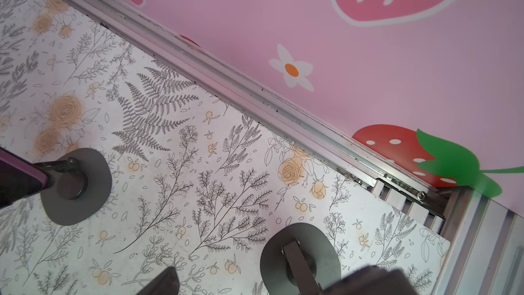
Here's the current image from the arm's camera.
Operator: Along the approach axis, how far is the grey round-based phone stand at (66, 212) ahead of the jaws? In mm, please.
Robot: 120 mm.
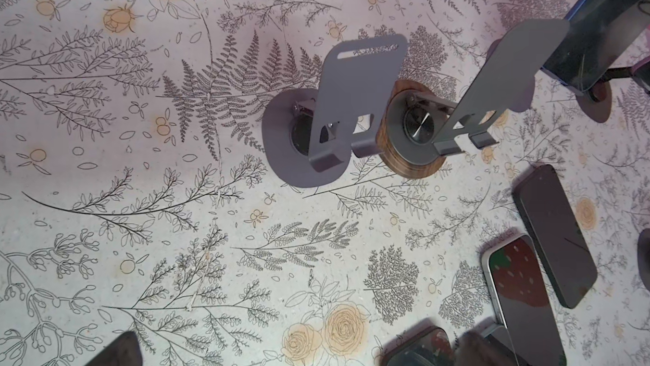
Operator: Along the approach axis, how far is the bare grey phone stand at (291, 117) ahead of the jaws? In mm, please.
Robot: 209 mm.
